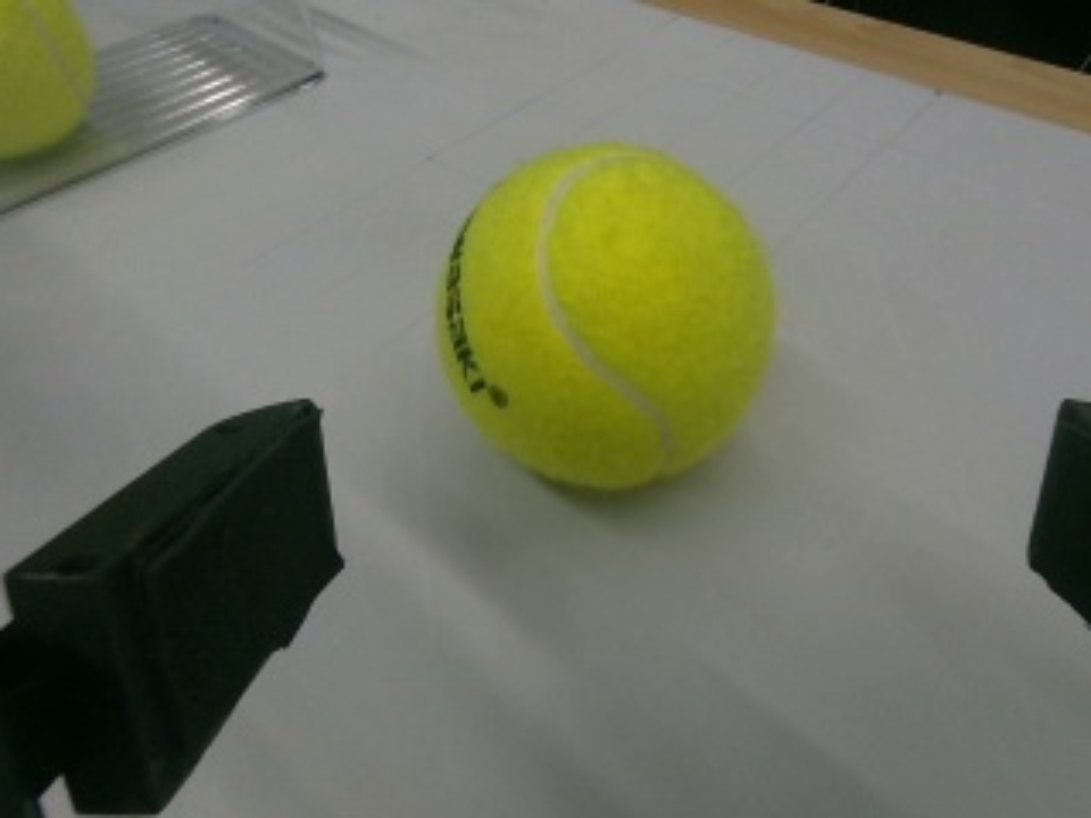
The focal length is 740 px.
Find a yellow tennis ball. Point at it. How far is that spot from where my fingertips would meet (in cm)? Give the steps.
Where the fingertips would meet: at (678, 452), depth ≈ 11.2 cm
Yellow tennis ball: at (608, 301), depth ≈ 11.8 cm
Ahead = object depth - fingertip depth = 11.8 - 11.2 = 0.6 cm
Right of the fingertips ≈ -1.1 cm
Down from the fingertips ≈ -2.4 cm
Straight-line distance = √(ahead² + right² + down²) = √(0.6² + (-1.1)² + (-2.4)²) = 2.7 cm
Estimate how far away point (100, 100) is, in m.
0.269
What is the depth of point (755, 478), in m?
0.163
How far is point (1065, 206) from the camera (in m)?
0.231
